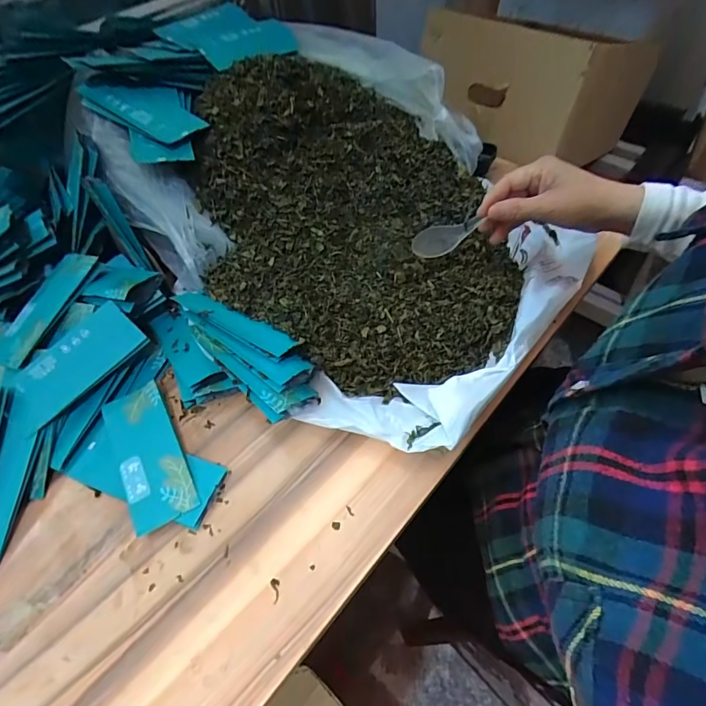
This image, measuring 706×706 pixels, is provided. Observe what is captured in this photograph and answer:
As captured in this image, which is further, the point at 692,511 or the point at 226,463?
the point at 226,463

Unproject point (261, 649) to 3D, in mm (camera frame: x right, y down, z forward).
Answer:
(-66, 214, 315)

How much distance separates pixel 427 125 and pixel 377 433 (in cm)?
42.7

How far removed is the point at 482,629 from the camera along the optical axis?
18.35 inches

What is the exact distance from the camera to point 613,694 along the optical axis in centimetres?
14.5

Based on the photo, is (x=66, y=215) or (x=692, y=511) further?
(x=66, y=215)

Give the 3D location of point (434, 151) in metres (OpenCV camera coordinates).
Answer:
(0.105, -0.259, 0.560)

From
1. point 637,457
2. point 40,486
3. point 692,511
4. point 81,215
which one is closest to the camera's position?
point 692,511

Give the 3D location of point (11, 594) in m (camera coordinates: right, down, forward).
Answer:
(-0.272, 0.192, 0.346)

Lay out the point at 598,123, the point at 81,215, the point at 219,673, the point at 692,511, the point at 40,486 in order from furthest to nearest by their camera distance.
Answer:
the point at 598,123, the point at 81,215, the point at 40,486, the point at 219,673, the point at 692,511

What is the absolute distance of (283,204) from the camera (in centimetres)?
45.9

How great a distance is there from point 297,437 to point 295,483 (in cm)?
4.3

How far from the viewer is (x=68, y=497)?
0.386 metres

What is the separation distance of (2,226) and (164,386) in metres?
0.223

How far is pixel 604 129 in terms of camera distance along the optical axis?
76.3 cm

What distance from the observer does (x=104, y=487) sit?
387mm

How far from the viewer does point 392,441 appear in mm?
374

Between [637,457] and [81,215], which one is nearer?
[637,457]

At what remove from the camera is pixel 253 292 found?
0.445 metres

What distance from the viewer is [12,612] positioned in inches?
13.30

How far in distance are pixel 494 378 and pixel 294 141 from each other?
1.073ft

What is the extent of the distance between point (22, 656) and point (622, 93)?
105.8 cm

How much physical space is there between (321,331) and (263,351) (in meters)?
0.059
